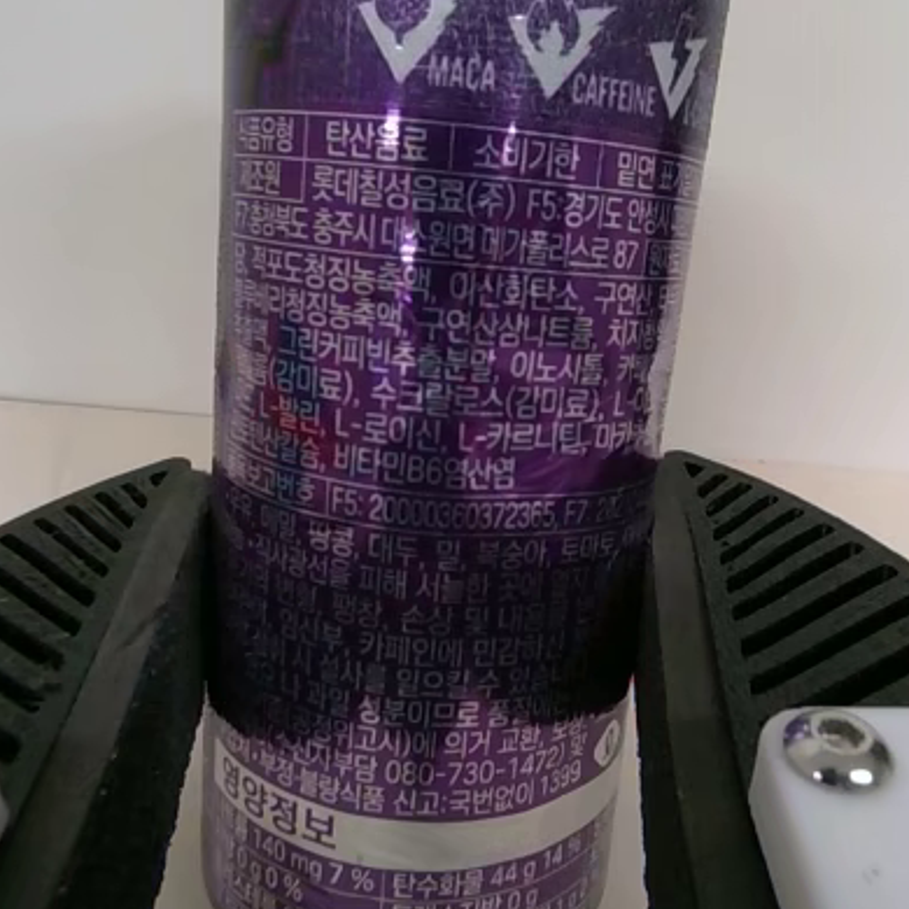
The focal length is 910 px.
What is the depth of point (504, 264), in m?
0.088
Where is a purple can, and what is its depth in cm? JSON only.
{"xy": [444, 329], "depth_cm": 8.8}
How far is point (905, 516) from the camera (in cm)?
23.7
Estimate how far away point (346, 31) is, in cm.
8.4
